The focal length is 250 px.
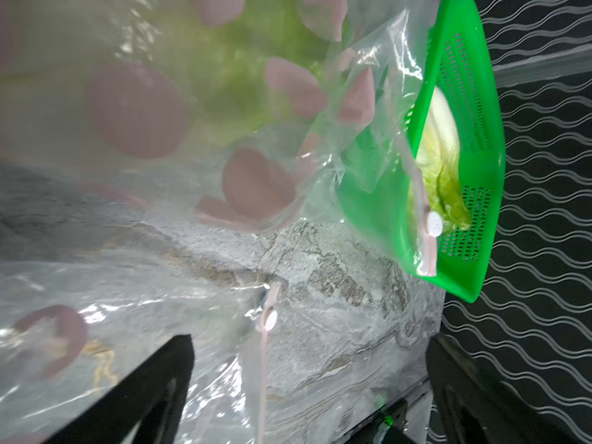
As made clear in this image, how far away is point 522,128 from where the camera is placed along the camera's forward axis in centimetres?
58.2

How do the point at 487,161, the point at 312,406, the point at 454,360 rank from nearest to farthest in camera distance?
the point at 454,360 → the point at 312,406 → the point at 487,161

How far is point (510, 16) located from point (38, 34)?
75.4cm

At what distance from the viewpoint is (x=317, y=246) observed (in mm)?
269

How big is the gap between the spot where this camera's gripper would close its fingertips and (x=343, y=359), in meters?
0.271

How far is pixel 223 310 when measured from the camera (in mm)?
206

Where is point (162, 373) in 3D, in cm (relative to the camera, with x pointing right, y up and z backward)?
(-4.2, -4.5, -8.4)

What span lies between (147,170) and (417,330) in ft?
1.768

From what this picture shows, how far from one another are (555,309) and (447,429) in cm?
64.1

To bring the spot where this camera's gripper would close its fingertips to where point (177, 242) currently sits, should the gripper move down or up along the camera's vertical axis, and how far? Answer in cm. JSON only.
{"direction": "up", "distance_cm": 3.4}

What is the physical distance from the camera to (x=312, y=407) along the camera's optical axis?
301 millimetres

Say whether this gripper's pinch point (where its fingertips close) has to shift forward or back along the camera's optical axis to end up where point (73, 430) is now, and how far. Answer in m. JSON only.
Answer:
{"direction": "back", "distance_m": 0.035}

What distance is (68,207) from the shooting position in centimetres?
13.7

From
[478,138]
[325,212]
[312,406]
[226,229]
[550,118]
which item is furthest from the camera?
[550,118]

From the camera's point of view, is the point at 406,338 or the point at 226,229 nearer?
the point at 226,229

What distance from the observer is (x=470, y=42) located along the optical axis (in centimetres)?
26.2

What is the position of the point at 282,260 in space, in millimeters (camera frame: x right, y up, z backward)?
(-12, -33, -239)

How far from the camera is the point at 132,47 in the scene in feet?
0.469

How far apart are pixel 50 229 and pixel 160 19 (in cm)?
12.6

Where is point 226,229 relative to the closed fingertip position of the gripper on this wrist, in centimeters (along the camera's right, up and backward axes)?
(-6.0, 4.1, -10.0)

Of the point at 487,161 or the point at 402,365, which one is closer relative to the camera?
the point at 487,161

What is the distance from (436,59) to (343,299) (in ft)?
0.836

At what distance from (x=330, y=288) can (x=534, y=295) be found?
1.749 ft

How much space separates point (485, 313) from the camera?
0.578 m

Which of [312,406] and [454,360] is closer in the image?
[454,360]

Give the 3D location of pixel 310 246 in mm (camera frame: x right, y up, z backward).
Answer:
(15, -23, -261)

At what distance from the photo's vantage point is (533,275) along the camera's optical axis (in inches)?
20.57
